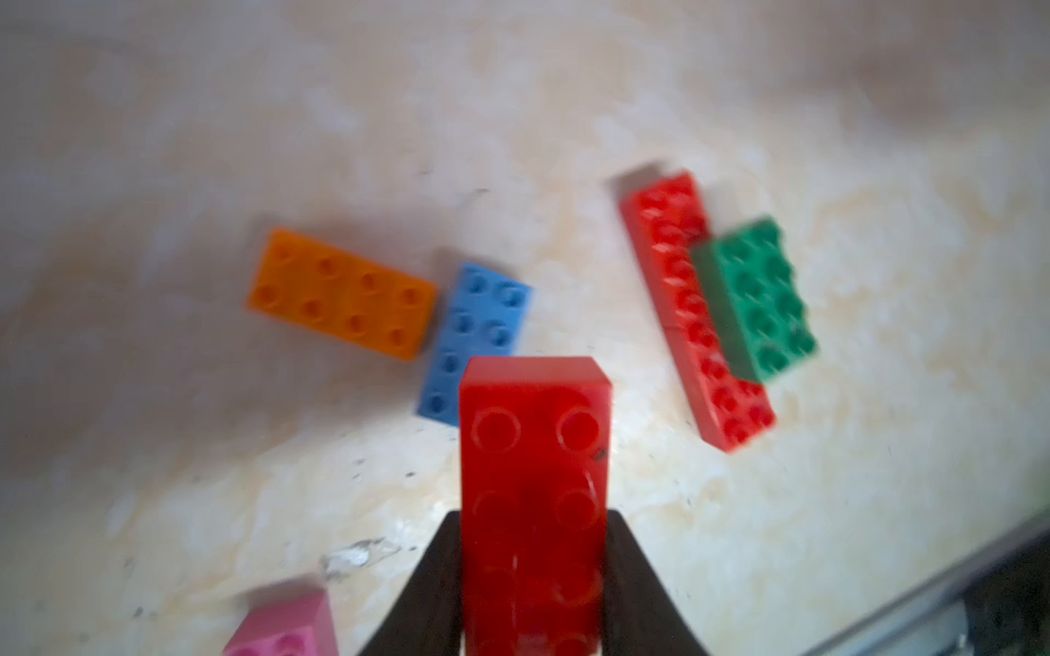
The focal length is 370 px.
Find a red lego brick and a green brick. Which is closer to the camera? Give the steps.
Red lego brick: pixel (534, 404), depth ≈ 7.1 cm
Green brick: pixel (745, 274), depth ≈ 15.9 cm
Compare the depths: 7.1 < 15.9
Closer: red lego brick
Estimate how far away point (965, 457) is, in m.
0.23
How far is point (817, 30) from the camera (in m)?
0.20
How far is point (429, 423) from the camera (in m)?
0.17
